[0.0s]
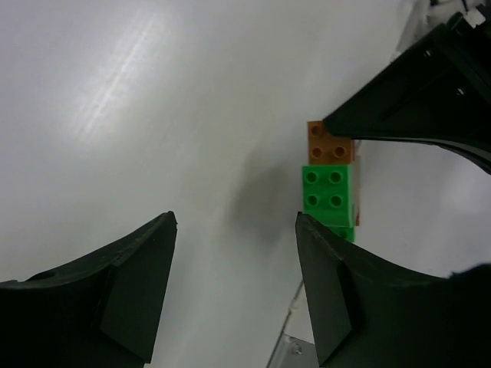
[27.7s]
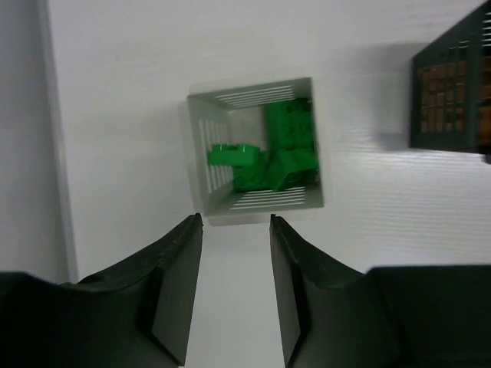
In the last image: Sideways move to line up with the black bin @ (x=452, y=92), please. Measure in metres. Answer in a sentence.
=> Compared with the fingertips, the black bin @ (x=452, y=92) sits off to the side by 0.126 m right.
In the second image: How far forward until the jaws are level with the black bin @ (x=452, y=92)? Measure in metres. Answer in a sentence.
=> Along the tool axis, the black bin @ (x=452, y=92) sits beyond the tool tip by 0.068 m.
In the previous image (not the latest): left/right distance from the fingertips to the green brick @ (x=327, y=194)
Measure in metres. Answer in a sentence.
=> The TCP must translate sideways to align with the green brick @ (x=327, y=194), by 0.059 m right.
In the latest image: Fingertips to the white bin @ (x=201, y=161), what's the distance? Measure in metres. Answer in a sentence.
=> The white bin @ (x=201, y=161) lies roughly 0.059 m from the fingertips.
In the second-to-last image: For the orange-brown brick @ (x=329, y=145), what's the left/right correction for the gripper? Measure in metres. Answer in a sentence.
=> Taken left-right from the claw, the orange-brown brick @ (x=329, y=145) is located 0.064 m right.
